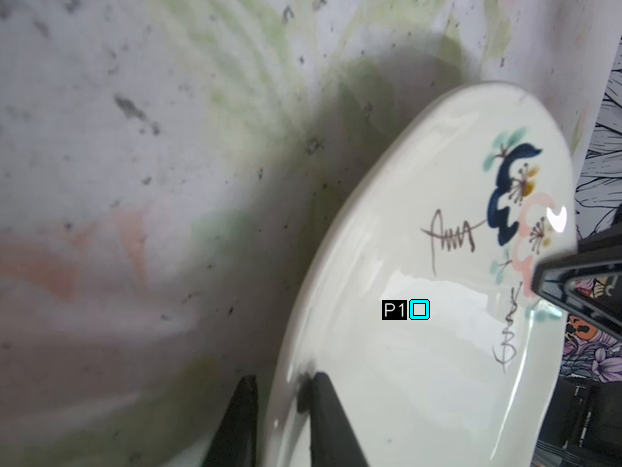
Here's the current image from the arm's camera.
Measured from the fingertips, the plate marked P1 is 6.5 cm away.
